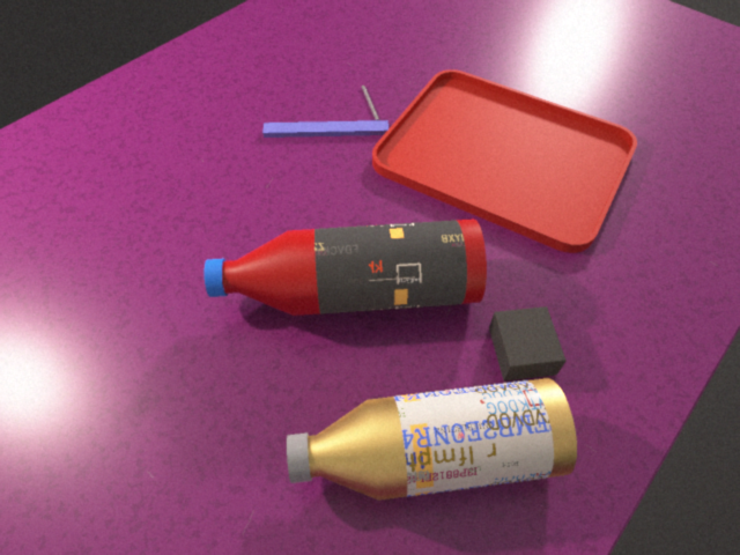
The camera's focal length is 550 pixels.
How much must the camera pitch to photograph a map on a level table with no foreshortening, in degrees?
35
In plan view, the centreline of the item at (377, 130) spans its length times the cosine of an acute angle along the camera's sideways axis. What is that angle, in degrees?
2
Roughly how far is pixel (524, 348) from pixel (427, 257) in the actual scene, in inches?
3.9
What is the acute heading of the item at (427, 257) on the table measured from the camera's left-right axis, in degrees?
5
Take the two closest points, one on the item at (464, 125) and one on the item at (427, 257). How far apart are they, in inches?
2.0
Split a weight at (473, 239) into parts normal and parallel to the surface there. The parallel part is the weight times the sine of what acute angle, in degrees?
7
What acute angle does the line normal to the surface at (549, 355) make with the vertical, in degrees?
1
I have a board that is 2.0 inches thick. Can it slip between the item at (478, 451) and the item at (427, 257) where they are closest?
yes
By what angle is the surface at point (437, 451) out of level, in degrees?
29
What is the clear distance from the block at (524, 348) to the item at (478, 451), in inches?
0.7
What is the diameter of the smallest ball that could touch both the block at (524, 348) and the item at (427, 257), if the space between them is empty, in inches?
0.5
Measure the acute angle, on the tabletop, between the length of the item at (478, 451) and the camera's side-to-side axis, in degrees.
7
